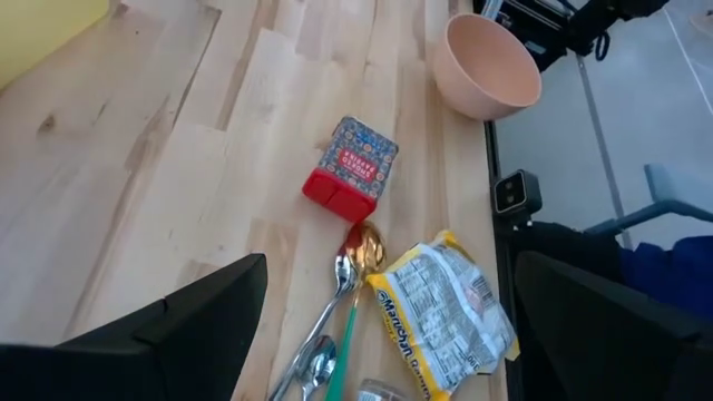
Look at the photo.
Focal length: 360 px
viewer distance to point column 76, row 318: 0.244 m
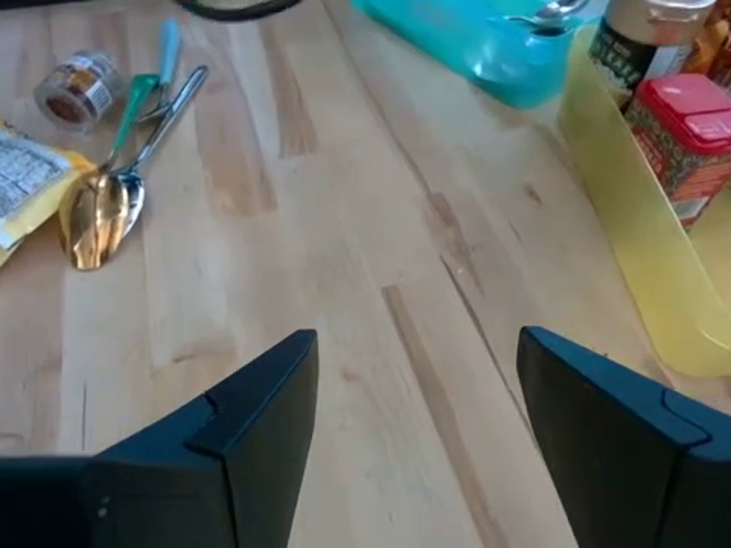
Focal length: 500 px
viewer distance to point column 523, row 439: 0.246 m
